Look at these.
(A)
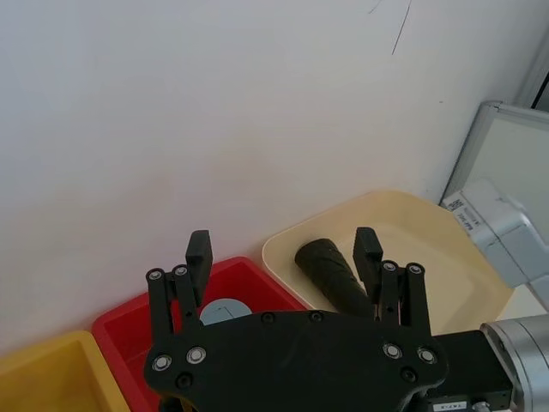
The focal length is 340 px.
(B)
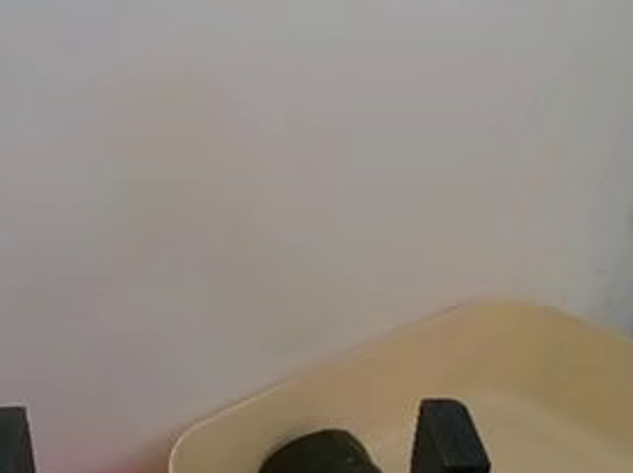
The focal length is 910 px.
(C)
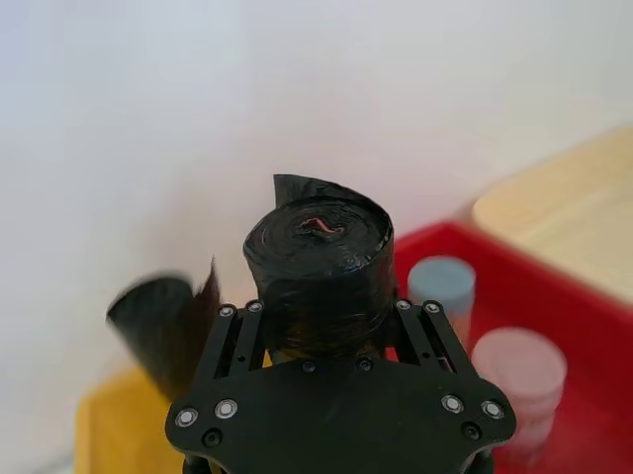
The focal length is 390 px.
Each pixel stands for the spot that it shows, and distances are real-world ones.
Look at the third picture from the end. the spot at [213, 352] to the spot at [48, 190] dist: 0.221 m.
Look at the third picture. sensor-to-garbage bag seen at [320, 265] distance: 0.126 m.
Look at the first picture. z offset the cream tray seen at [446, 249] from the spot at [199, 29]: 0.314 m.
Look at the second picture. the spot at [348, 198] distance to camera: 0.474 m.
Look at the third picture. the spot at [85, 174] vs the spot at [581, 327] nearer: The spot at [85, 174].
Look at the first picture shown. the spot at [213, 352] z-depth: 0.100 m.
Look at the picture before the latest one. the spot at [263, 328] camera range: 0.463 m.
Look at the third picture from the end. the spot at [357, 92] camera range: 0.442 m.
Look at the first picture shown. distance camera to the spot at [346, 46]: 0.389 m.
